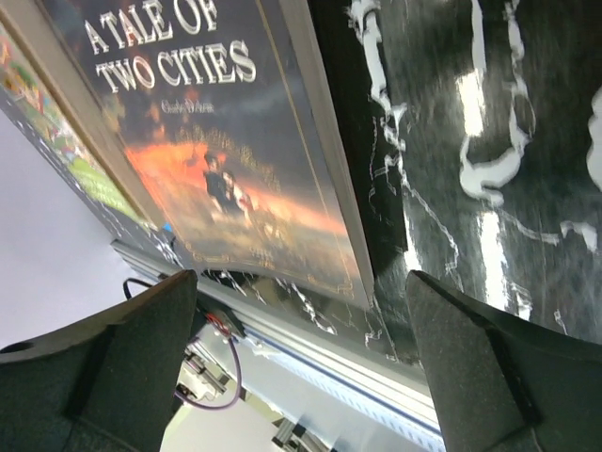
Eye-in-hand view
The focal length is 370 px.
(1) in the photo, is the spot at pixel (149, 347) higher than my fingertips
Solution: no
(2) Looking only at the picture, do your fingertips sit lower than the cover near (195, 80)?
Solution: yes
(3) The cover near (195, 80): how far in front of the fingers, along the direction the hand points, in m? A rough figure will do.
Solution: 0.07 metres
